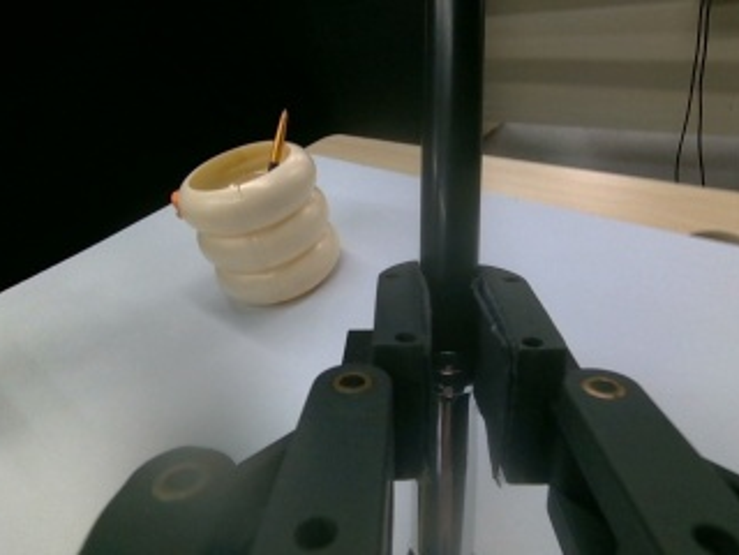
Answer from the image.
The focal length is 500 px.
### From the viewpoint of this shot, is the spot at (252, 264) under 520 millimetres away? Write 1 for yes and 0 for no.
1

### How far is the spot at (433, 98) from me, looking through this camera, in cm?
7.9

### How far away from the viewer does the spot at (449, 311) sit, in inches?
3.4

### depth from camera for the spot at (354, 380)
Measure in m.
0.071

